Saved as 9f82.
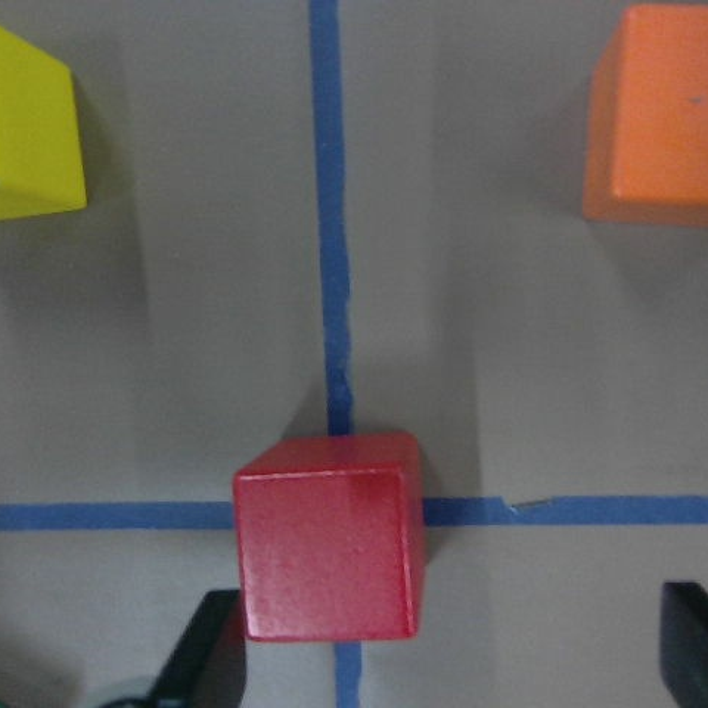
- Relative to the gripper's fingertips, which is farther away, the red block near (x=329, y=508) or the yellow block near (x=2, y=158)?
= yellow block
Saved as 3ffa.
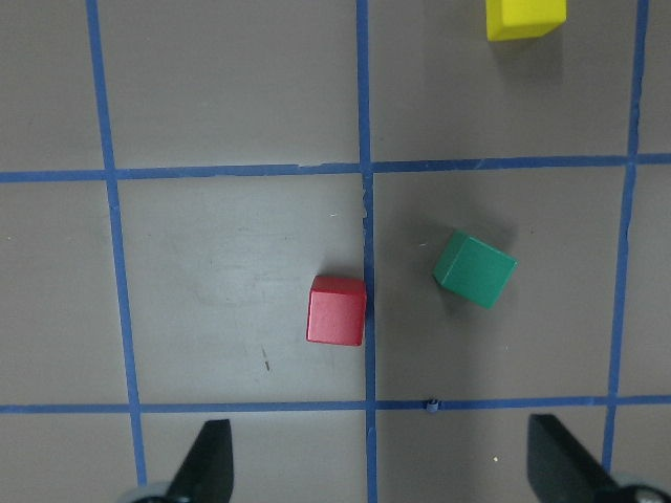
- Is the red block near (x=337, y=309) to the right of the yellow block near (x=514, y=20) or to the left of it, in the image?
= left
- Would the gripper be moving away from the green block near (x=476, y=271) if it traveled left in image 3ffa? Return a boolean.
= true
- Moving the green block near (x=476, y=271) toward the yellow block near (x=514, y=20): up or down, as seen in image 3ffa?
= up
